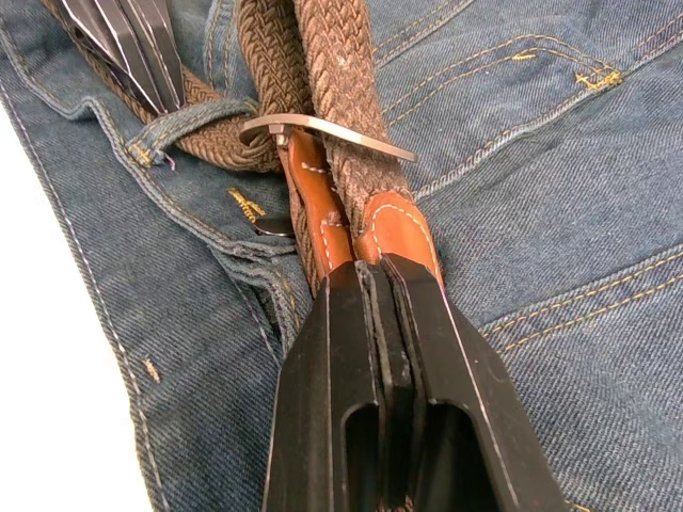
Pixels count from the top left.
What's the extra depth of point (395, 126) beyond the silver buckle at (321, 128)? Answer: The additional distance from the camera to point (395, 126), beyond the silver buckle at (321, 128), is 5.9 centimetres.
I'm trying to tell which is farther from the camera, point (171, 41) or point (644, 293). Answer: Of point (171, 41) and point (644, 293), the more remote from the camera is point (171, 41).
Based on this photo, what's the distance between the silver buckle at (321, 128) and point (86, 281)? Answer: Straight-line distance, the silver buckle at (321, 128) to point (86, 281): 9.6 centimetres.
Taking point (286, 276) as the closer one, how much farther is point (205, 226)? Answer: The additional distance from the camera to point (205, 226), beyond point (286, 276), is 2.1 centimetres.
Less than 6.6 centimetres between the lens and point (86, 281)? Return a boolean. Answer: False
